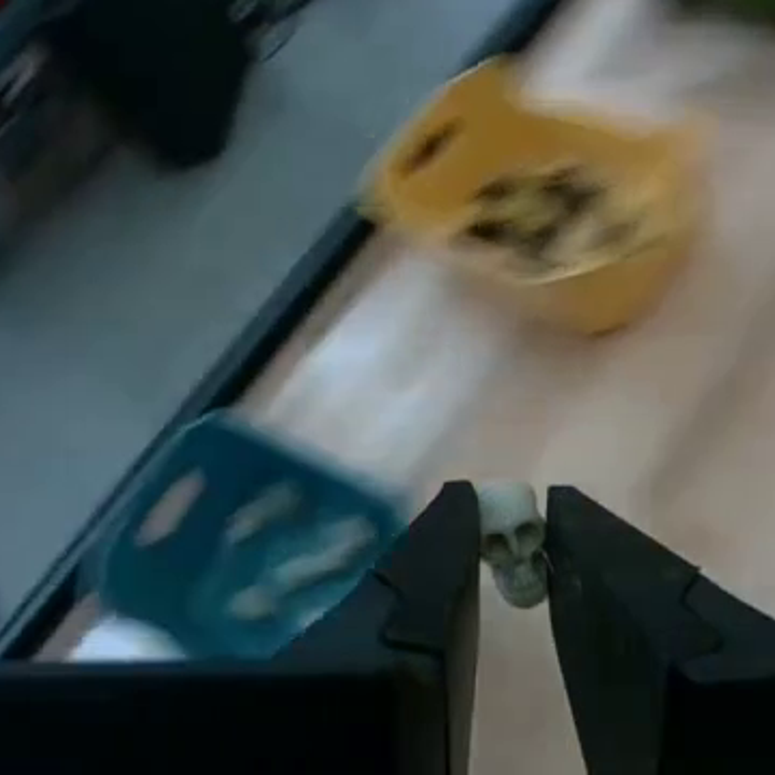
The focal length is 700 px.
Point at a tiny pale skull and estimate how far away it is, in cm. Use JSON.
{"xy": [511, 537], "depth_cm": 10.2}
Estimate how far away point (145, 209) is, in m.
2.350
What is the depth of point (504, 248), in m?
0.369
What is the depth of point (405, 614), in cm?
6.5
